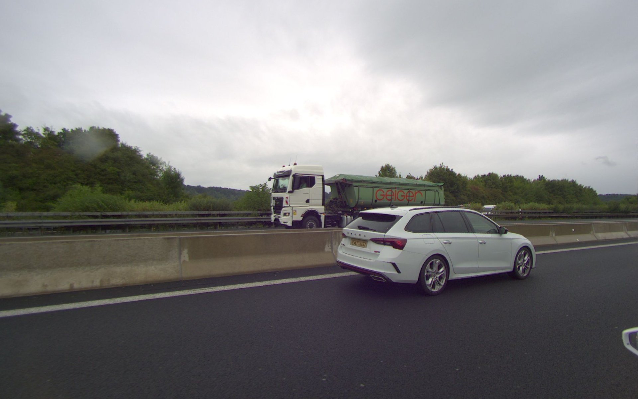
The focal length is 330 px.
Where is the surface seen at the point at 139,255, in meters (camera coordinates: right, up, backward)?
(-3.40, -0.96, -6.11)

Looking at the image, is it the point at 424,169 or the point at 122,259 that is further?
the point at 424,169

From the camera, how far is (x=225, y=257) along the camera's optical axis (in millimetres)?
6834

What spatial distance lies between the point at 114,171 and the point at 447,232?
1761 inches

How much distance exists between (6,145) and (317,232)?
157 ft

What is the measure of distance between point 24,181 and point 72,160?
18.6ft

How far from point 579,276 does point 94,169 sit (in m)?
46.0

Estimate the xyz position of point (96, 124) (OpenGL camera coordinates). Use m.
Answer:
(-32.65, 10.82, -47.52)

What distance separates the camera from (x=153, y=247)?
244 inches

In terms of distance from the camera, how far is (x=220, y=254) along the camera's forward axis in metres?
6.85

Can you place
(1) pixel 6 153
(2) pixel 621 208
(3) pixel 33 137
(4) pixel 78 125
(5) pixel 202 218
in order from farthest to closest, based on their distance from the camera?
(2) pixel 621 208
(4) pixel 78 125
(3) pixel 33 137
(1) pixel 6 153
(5) pixel 202 218

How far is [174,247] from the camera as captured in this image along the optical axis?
6422 millimetres

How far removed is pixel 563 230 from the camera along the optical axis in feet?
45.9

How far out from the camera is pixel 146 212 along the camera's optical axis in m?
20.7

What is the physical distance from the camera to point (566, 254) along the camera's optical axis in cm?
984

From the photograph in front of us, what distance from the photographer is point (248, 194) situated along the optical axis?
23.6m

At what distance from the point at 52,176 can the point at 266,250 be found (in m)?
40.8

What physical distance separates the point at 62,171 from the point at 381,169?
55.3 metres

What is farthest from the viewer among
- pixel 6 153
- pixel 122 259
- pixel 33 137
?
pixel 33 137

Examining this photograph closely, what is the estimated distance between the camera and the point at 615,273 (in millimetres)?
7185

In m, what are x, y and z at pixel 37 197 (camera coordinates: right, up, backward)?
(-29.76, 0.49, -34.32)

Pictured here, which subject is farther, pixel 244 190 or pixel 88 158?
pixel 88 158

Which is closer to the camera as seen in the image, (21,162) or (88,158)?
(21,162)
